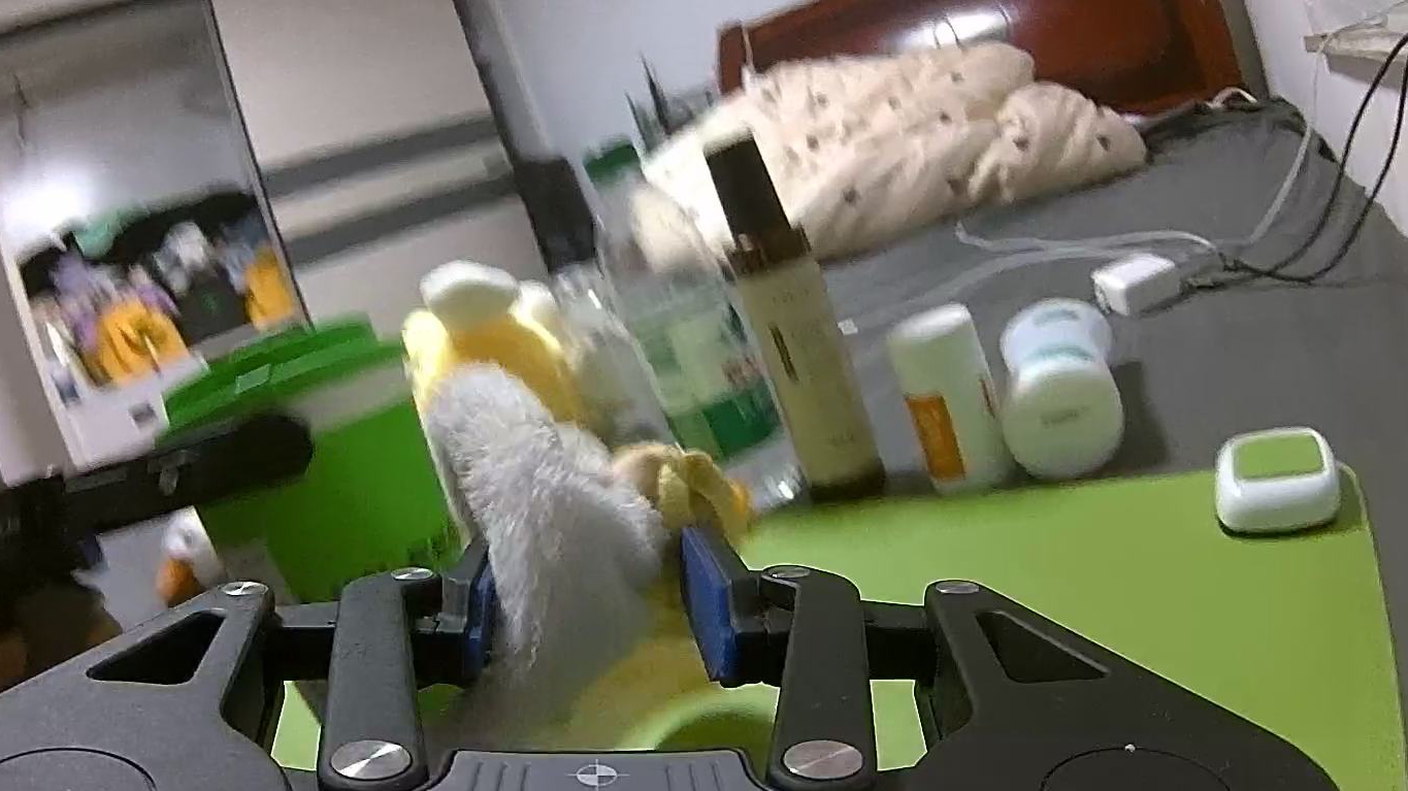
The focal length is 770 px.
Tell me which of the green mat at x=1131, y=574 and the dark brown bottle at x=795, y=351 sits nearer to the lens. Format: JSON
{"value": "green mat"}
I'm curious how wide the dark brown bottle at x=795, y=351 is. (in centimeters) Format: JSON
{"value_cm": 4.3}
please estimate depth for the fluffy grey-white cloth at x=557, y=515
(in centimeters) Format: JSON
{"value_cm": 11.3}
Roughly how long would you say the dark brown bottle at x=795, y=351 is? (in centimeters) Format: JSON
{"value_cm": 19.0}
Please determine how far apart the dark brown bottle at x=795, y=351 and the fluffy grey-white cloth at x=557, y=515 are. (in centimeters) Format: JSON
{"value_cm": 28.0}
